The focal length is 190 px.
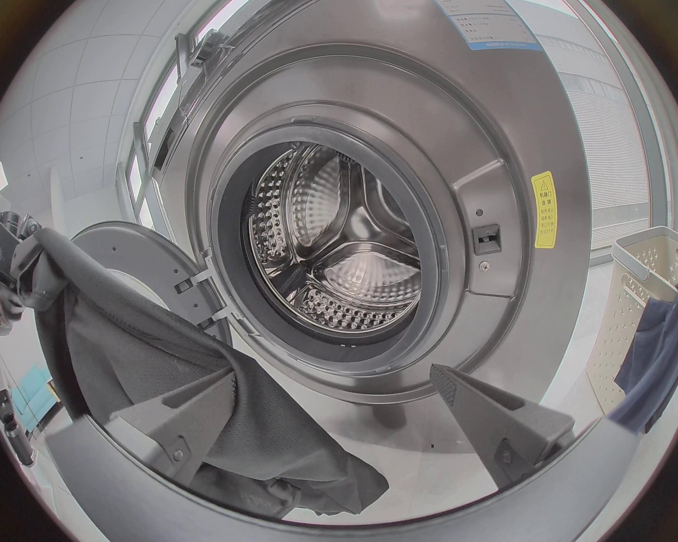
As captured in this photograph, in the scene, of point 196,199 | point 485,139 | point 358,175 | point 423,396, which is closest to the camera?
point 485,139

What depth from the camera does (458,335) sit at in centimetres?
15.9

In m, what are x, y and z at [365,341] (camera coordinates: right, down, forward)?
(0.042, 0.112, 0.285)

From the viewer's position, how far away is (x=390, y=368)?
211 millimetres

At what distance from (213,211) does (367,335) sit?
299 mm

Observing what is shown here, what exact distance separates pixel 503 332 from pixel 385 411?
8.89 inches

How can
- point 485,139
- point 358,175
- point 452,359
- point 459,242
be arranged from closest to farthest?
1. point 485,139
2. point 459,242
3. point 452,359
4. point 358,175

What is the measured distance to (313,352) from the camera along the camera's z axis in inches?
11.38

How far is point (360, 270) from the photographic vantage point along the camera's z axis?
1.686 feet

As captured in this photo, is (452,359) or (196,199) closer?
(452,359)

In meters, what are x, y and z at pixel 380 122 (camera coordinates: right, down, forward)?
(0.031, -0.114, 0.117)

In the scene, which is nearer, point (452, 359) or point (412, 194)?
point (412, 194)

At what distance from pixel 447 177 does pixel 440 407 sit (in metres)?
0.281

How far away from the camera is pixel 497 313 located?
5.22 inches

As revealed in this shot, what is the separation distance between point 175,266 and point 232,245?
107mm

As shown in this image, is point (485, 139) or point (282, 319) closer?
point (485, 139)

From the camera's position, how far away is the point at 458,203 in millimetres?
120

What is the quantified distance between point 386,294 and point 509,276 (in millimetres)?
384

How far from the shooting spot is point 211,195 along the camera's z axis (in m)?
0.214

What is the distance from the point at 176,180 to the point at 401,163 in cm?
35.7

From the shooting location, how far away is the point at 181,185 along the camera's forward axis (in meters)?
0.237

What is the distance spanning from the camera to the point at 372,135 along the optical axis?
12.3 centimetres

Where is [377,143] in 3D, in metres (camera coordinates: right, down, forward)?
(0.029, -0.096, 0.123)
